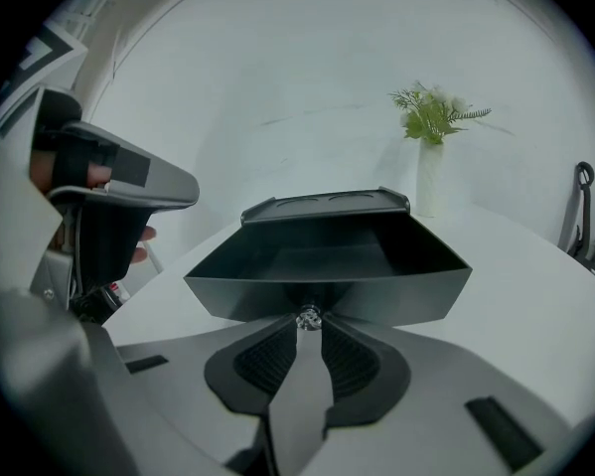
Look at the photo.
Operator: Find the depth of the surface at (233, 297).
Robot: 12.6 cm.
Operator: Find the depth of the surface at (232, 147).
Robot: 44.9 cm.
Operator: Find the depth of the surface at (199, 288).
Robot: 13.3 cm.
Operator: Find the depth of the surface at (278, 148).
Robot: 42.5 cm.
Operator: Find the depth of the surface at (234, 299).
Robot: 12.7 cm.
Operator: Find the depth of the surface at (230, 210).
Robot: 55.3 cm.
